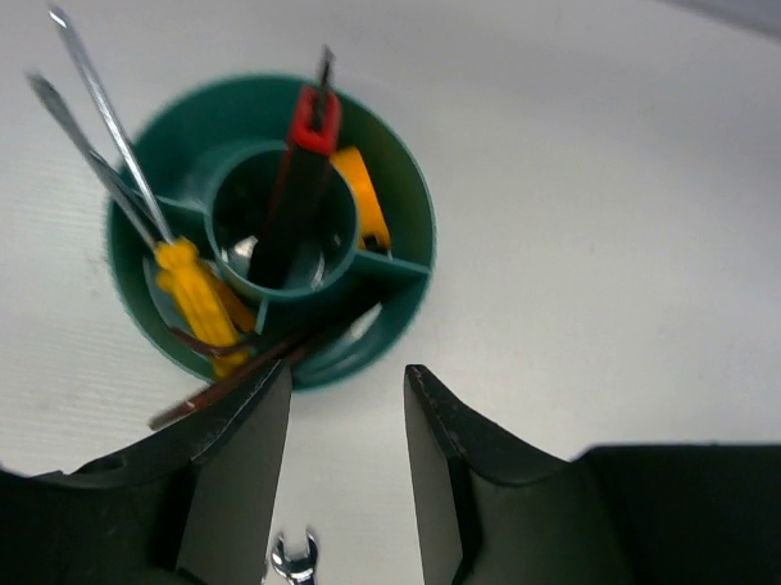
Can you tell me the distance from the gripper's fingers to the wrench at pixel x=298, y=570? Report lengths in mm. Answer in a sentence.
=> The Euclidean distance from the gripper fingertips to the wrench at pixel x=298, y=570 is 215 mm.
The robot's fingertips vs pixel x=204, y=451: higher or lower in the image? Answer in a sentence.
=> The robot's fingertips are higher in the image.
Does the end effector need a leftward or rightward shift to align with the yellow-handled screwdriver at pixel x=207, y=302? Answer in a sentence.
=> Relative to my fingers, the yellow-handled screwdriver at pixel x=207, y=302 is on my left.
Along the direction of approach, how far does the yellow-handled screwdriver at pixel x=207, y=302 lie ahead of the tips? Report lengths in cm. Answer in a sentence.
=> The along-axis distance from the fingertips to the yellow-handled screwdriver at pixel x=207, y=302 works out to 6.6 cm.
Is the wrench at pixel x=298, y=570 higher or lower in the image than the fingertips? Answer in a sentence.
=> The wrench at pixel x=298, y=570 is lower in the image.
